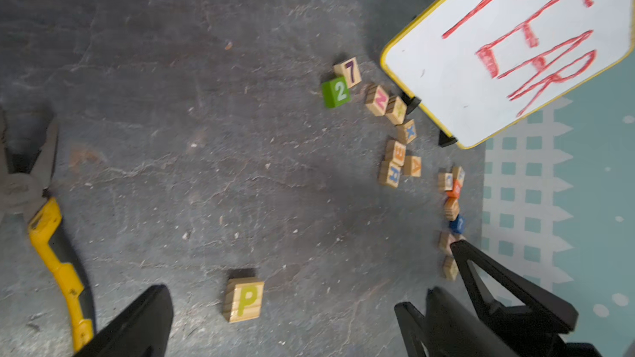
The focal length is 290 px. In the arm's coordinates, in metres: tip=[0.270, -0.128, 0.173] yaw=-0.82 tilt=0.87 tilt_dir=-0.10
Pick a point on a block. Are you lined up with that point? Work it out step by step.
Block: pixel (244, 290)
Where the gripper would land if lowered vertically: (151, 223)
Error right in the image ~ 0.073 m
Error up in the image ~ -0.063 m
Image right, in the arm's axes = (cos(yaw), sin(yaw)) = (cos(-0.82), sin(-0.82)) = (0.682, -0.731)
Image up, in the arm's axes = (-sin(yaw), cos(yaw)) = (0.731, 0.682)
Move = error right * image right + error up * image up = 0.073 * (0.682, -0.731) + (-0.063) * (0.731, 0.682) = (0.004, -0.096) m
Target = tip + move = (0.270, -0.128) + (0.004, -0.096) = (0.274, -0.224) m
Length of the move = sqrt(0.004**2 + (-0.096)**2) = 0.096 m
Lined up (within 0.02 m)? 0.096 >= 0.02, so no
